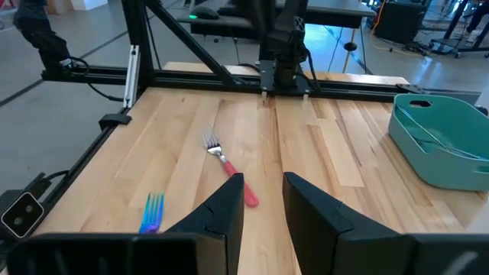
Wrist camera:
| Vertical gripper aim correction toward the blue-teal fork @ (153, 210) (wrist cam) | down |
| the red fork @ (228, 165) fingertip range | 31.7 cm |
| gripper advance to level with the blue-teal fork @ (153, 210) | 19.2 cm |
| the blue-teal fork @ (153, 210) side-to-side offset from the gripper axis | left 13.6 cm |
